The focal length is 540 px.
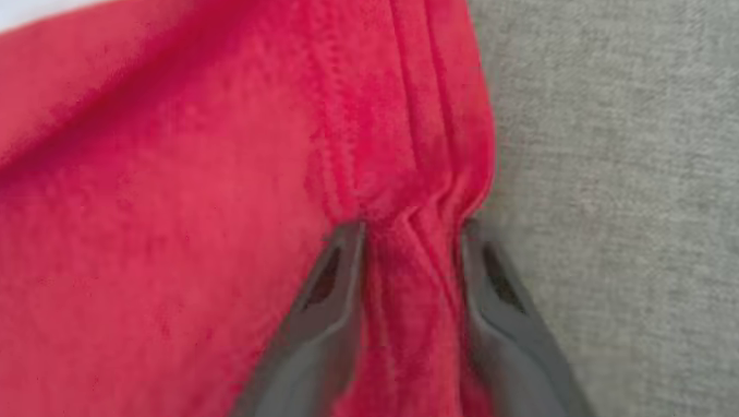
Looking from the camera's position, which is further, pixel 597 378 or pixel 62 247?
pixel 62 247

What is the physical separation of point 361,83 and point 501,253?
0.138ft

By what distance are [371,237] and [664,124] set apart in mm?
57

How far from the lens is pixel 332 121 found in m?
0.10

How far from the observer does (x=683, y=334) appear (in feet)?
0.27

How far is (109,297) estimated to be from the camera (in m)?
0.10

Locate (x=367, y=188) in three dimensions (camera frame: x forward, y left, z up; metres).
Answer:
(0.099, 0.000, 0.004)

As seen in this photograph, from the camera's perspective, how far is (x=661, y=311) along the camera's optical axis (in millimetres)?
85

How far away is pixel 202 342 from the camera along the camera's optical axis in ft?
0.32

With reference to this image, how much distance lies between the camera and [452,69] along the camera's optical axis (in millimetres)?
98

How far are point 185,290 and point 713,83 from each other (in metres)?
0.10

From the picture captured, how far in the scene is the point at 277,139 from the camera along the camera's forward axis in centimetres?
10.5

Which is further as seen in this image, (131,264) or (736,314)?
(131,264)

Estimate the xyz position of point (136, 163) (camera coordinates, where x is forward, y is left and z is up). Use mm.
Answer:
(107, 44, 9)

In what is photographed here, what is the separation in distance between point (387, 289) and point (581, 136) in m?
0.04

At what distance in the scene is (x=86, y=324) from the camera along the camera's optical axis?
102 millimetres

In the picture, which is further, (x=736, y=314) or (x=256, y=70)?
(x=256, y=70)

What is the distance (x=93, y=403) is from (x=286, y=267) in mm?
40

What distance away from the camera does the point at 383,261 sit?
95 millimetres

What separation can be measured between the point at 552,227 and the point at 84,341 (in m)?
0.09

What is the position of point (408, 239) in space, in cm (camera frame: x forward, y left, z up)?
(9.5, -0.7, -0.5)
